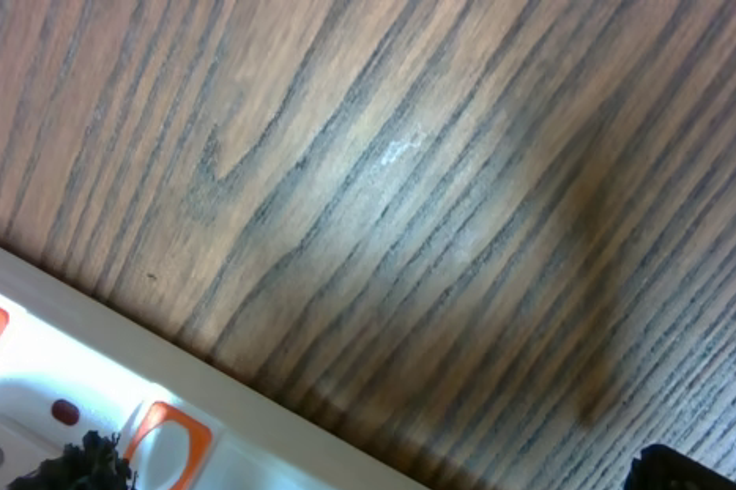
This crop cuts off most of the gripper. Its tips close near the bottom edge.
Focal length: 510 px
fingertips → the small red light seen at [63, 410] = 7.3 cm
